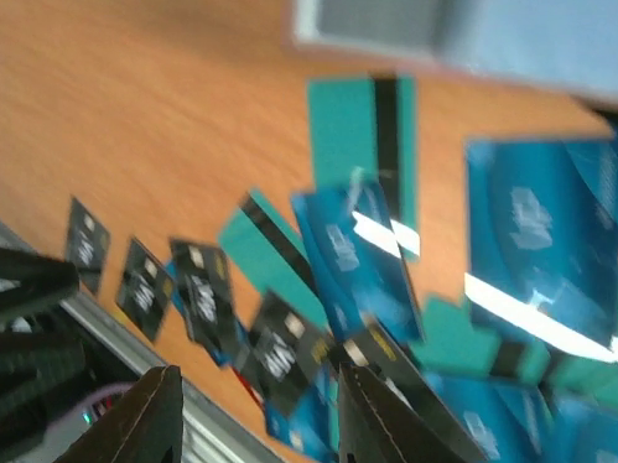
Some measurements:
(1) Which way must the camera pan, left or right, for the dark card at pixel [145, 285] to leave the frame without ever passing the middle? Format: JSON
Solution: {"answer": "right"}
(2) Which side edge of the image, left or right, would the dark card at pixel [145, 285] reach first if pushed sideways along the shortest route out? Format: JSON
Solution: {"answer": "left"}
